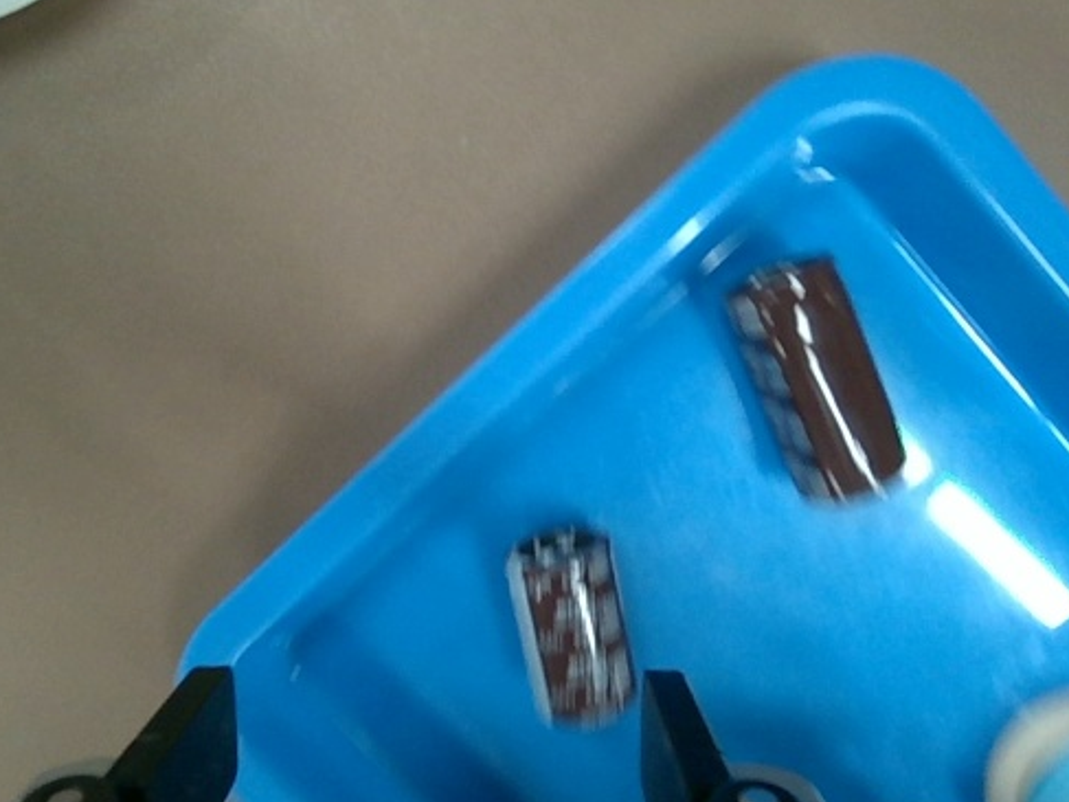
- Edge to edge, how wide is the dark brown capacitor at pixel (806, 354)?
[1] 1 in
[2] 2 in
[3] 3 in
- 1
